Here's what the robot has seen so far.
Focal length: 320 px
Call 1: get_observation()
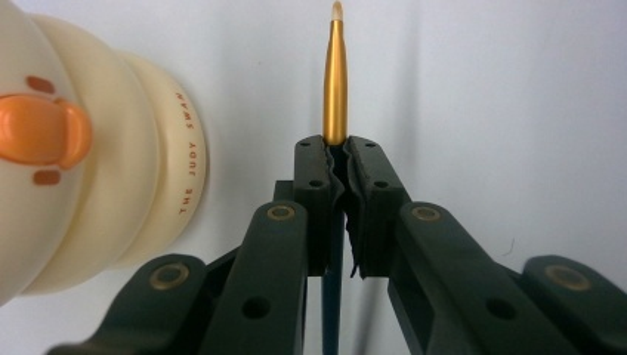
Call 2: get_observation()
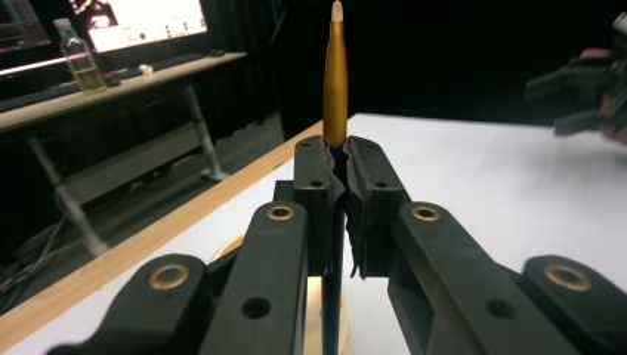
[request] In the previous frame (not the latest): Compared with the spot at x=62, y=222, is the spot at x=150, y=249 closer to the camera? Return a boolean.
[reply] false
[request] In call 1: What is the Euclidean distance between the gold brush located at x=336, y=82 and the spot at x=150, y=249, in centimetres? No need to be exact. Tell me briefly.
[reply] Best guess: 11 cm.
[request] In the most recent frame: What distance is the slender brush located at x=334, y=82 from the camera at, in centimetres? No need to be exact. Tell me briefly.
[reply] About 11 cm from the camera.
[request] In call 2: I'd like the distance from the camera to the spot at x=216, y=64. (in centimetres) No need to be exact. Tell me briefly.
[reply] The depth is 135 cm.
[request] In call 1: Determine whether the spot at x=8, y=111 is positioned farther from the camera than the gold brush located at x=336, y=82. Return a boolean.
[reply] false
